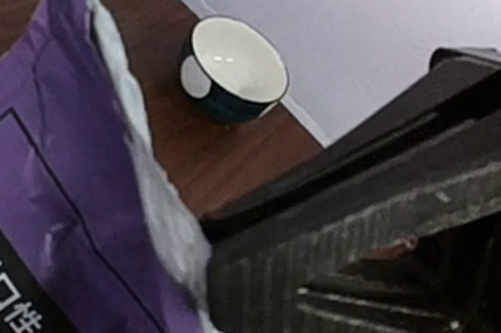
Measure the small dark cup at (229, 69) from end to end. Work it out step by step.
True size ~ 10.4 cm
Edge pixels: (190, 35), (271, 106)
Size in pixels = sqrt((271 - 190)**2 + (106 - 35)**2) = 108 px
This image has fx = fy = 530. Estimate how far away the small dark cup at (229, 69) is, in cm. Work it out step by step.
Depth = focal length * true size / size in pixels = 530 * 10.4 / 108 = 51.0 cm
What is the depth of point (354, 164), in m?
0.097
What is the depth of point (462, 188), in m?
0.076
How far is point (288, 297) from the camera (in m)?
0.084
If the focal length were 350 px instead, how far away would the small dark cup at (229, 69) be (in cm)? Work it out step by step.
Depth = focal length * true size / size in pixels = 350 * 10.4 / 108 = 33.7 cm
